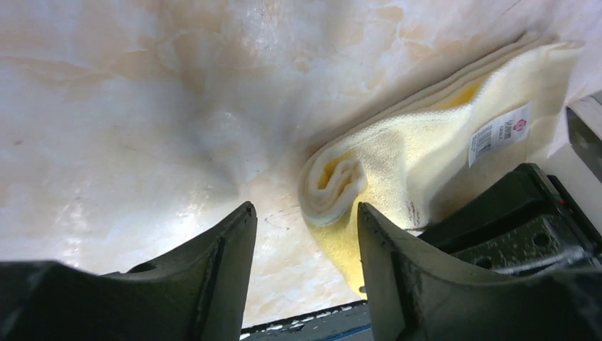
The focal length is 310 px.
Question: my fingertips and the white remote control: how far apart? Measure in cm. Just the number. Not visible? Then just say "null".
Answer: null

